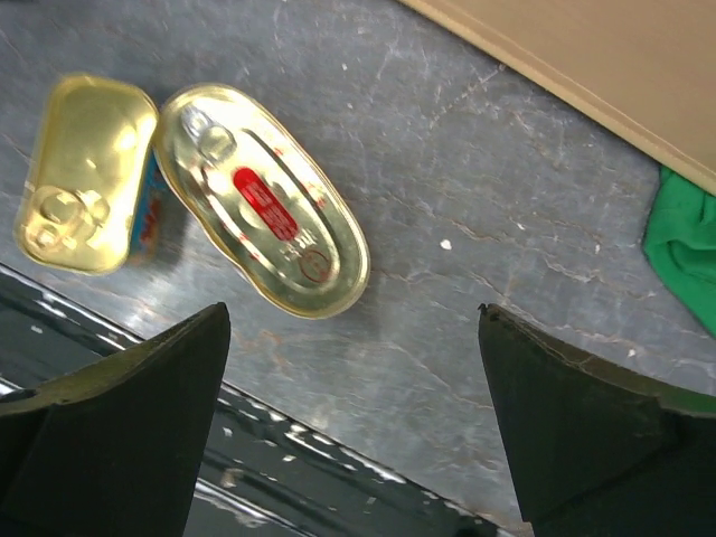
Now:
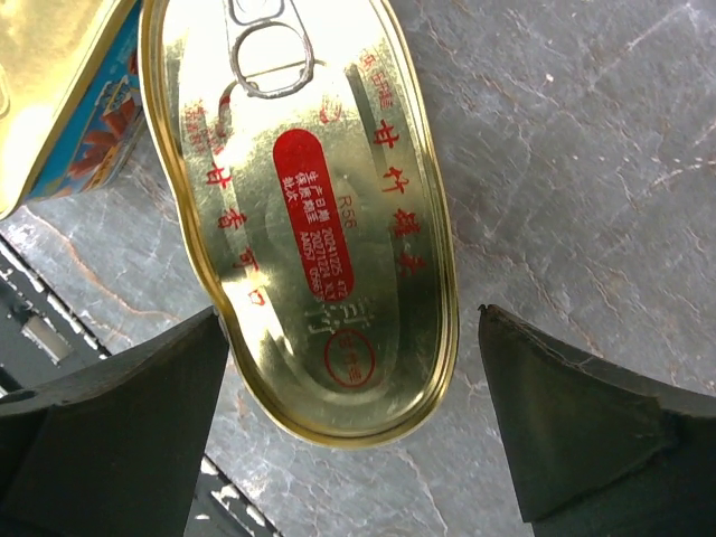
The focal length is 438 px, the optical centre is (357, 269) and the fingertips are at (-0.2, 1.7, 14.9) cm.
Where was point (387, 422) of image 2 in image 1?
[352, 291]
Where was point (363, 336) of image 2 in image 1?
[316, 251]
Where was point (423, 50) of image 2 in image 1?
[284, 121]
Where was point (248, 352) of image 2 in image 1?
[264, 285]
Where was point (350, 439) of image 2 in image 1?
[335, 307]
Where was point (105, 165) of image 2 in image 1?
[152, 239]
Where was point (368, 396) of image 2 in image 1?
[334, 282]
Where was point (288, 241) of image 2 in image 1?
[257, 220]
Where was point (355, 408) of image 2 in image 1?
[331, 292]
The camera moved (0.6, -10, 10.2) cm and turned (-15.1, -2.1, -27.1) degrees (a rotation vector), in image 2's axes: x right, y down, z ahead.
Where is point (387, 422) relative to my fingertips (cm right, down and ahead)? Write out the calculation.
Match in image 1: (352, 291)
Lens distortion: small
With the camera's turn undone = (352, 291) rotated by (15.1, 2.1, 27.1) degrees = (385, 177)
Disparity in y = 177 - 422 = -245 px
Pixels from centre = 177 - 269 = -92 px
Depth = (focal length · move down - pixels from centre · move ahead) / disparity = (438 · (-10) - (-92) · 10.2) / (-245) = (-4380 - (-938.4)) / (-245) = -3441.6 / (-245) = 14.0 cm
Right of the camera = (x - centre x) · depth / focal length = (387 - 357) · 14.0 / 438 = 1.0 cm
Down from the camera = (y - centre y) · depth / focal length = (422 - 269) · 14.0 / 438 = 4.9 cm
From the fingertips = (right, down, depth) - fingertips = (1.0, 4.9, 14.0) - (-0.2, 1.7, 14.9) = (1.2, 3.2, -0.9) cm
If I closed now, would that point be between the fingertips? maybe
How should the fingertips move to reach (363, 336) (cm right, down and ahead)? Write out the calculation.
Match in image 1: (316, 251)
Lens distortion: small
With the camera's turn undone = (316, 251) rotated by (15.1, 2.1, 27.1) degrees = (371, 122)
Disparity in y = 122 - 336 = -214 px
Pixels from centre = 122 - 269 = -147 px
Depth = (focal length · move down - pixels from centre · move ahead) / disparity = (438 · (-10) - (-147) · 10.2) / (-214) = (-4380 - (-1499.4)) / (-214) = -2880.6 / (-214) = 13.5 cm
Right of the camera = (x - centre x) · depth / focal length = (363 - 357) · 13.5 / 438 = 0.2 cm
Down from the camera = (y - centre y) · depth / focal length = (336 - 269) · 13.5 / 438 = 2.1 cm
From the fingertips = (right, down, depth) - fingertips = (0.2, 2.1, 13.5) - (-0.2, 1.7, 14.9) = (0.4, 0.4, -1.4) cm
If I closed now, would that point be between the fingertips? yes
